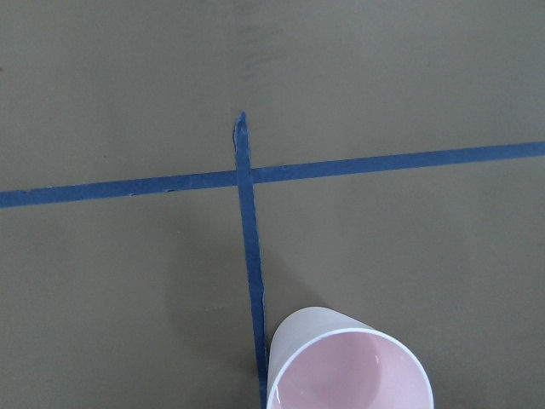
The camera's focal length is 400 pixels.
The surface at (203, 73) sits 25.4 cm from the camera.
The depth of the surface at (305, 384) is 25.5 cm.
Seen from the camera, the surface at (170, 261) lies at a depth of 24.9 cm.
